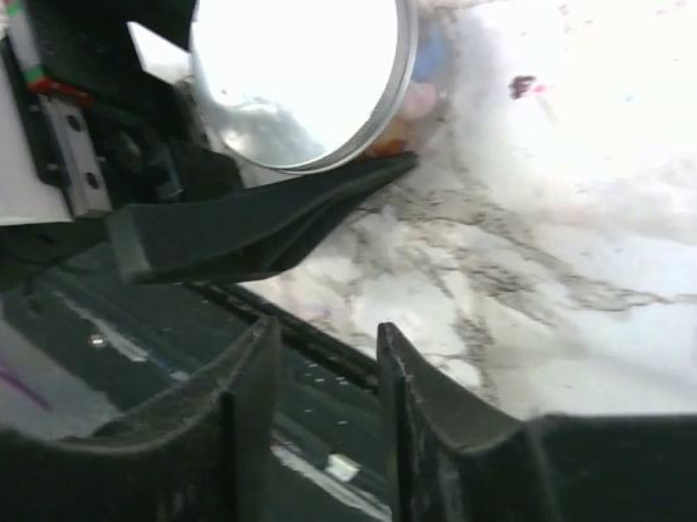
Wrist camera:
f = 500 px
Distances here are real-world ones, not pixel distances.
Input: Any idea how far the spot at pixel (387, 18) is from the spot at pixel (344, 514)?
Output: Around 25.1 centimetres
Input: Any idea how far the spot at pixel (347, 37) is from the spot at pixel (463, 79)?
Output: Around 6.9 centimetres
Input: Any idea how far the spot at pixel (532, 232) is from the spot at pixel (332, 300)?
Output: Around 10.4 centimetres
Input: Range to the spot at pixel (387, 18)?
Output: Around 14.9 centimetres
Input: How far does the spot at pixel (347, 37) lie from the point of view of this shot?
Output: Around 15.6 centimetres
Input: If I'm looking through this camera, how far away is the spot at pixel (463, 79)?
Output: Around 20.6 centimetres
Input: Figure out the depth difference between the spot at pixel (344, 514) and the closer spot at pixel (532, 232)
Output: Around 7.5 centimetres
